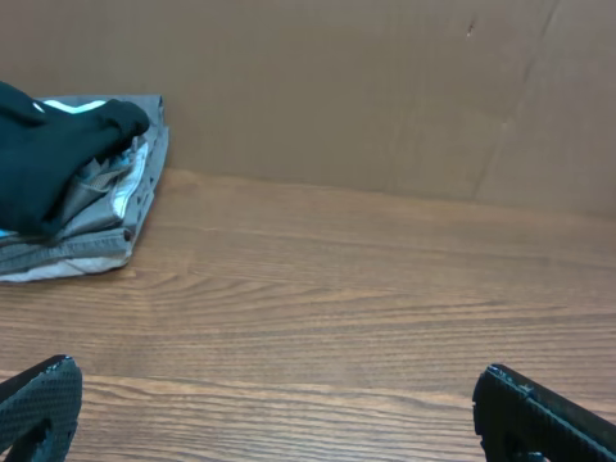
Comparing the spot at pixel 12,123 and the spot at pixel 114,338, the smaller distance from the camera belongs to the spot at pixel 114,338.
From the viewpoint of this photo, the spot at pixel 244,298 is 373 mm away.
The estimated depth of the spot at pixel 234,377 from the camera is 296 mm.
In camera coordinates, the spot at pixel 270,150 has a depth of 596 mm.
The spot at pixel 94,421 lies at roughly 246 mm from the camera.
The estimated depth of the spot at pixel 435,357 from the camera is 353 mm.
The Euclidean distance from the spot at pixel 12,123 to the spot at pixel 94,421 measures 271 mm.
